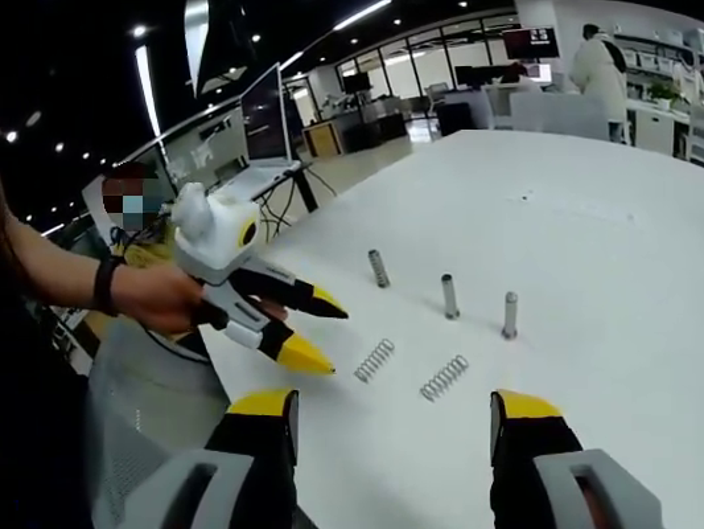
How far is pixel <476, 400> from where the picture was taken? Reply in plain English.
Looks like 21.6 centimetres.

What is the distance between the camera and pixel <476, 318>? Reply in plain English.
Estimated at 29.2 centimetres.

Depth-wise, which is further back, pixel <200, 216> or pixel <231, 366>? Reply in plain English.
Probably pixel <231, 366>.

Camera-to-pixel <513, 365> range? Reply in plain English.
The camera is 22.7 centimetres from pixel <513, 365>.

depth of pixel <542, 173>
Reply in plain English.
That's 52.3 centimetres.

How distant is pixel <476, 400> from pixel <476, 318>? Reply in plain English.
About 10.3 centimetres apart.

